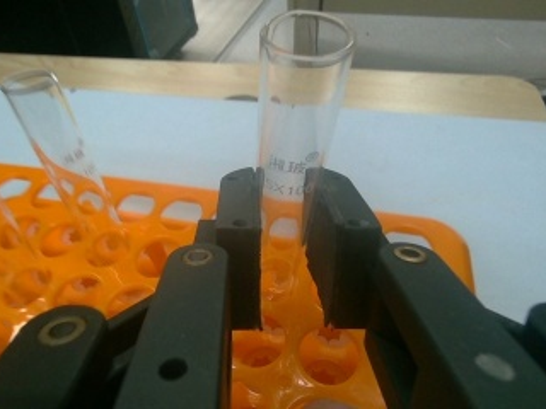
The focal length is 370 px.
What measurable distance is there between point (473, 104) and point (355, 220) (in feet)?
0.974

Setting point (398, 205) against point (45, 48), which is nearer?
point (398, 205)

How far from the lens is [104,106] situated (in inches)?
12.25

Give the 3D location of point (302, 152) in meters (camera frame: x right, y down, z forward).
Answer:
(0.005, -0.009, 0.066)

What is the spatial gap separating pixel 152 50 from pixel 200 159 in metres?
1.465

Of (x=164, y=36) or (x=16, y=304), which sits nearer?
(x=16, y=304)

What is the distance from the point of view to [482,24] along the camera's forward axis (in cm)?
193.7

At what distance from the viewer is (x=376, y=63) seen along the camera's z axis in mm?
1719

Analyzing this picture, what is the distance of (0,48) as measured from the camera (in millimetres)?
1166

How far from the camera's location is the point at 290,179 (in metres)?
0.072

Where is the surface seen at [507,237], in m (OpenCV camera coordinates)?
(0.121, 0.017, 0.196)

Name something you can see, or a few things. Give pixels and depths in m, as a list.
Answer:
- tube (302, 109): 0.059 m

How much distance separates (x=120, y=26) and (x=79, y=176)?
1.432 m

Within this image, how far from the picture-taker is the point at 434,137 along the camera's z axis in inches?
10.06

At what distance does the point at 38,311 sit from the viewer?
127 mm

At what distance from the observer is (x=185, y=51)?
192.4 cm

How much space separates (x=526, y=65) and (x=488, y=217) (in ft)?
5.978

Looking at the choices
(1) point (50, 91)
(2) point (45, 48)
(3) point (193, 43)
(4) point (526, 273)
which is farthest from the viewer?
(3) point (193, 43)
